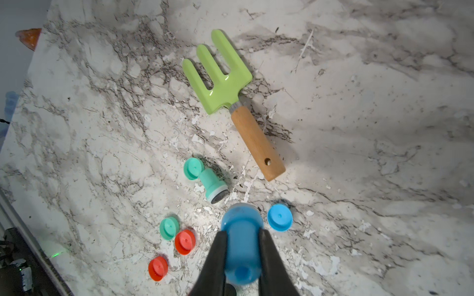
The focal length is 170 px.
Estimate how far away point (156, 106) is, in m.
0.243
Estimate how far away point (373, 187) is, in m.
0.158
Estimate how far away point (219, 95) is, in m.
0.205
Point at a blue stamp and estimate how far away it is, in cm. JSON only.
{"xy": [242, 246], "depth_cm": 7.8}
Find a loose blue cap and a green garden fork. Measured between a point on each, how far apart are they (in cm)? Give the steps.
Loose blue cap: at (280, 217), depth: about 18.0 cm
Green garden fork: at (223, 82), depth: about 20.5 cm
Gap in the image plane: about 15.9 cm
Depth gap = 20.5 - 18.0 = 2.5 cm
Straight-line distance = sqrt(gap in the image plane^2 + depth gap^2) = sqrt(15.9^2 + 2.5^2) = 16.1 cm
